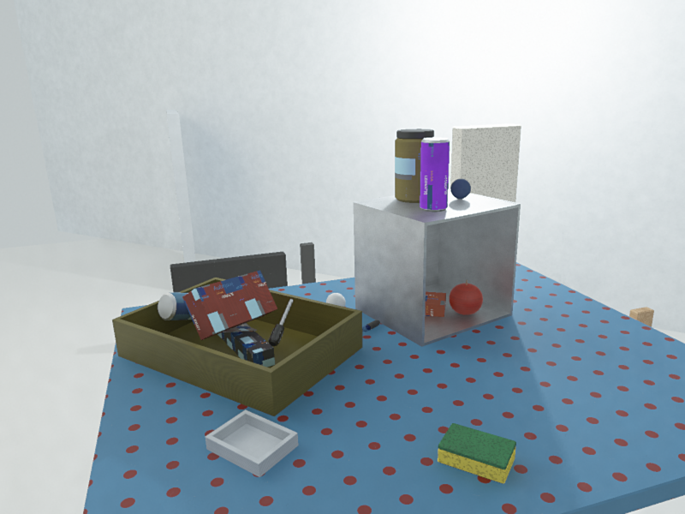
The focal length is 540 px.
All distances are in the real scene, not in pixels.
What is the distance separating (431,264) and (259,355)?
1.724ft

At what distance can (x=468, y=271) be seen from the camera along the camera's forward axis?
1.215 metres

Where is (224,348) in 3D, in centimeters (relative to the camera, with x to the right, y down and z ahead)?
(-22.4, 17.4, 102.1)

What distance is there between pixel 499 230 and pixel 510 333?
216 millimetres

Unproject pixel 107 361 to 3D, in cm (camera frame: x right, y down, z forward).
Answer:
(-117.9, 52.6, 269.0)

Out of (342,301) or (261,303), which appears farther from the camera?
(342,301)

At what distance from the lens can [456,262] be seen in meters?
1.244

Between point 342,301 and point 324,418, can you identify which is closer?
point 324,418

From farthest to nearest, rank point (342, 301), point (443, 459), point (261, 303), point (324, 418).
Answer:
point (342, 301) > point (261, 303) > point (324, 418) > point (443, 459)

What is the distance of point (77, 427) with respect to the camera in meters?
2.171

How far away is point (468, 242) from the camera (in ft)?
3.933

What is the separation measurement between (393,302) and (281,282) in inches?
72.38

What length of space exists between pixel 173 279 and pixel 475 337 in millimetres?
1969

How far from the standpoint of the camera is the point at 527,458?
2.309 feet

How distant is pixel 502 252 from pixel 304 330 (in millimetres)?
441

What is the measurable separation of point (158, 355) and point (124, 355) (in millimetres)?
105

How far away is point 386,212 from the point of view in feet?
3.373

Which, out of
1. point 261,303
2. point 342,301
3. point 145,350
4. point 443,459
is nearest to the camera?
point 443,459

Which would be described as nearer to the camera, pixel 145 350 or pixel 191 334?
pixel 145 350

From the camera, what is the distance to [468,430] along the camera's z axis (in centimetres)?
72.0

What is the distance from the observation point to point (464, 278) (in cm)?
123.2

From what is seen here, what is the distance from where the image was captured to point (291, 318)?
108.5 cm

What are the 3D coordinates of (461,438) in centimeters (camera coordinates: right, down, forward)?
(15.6, 23.8, 70.5)
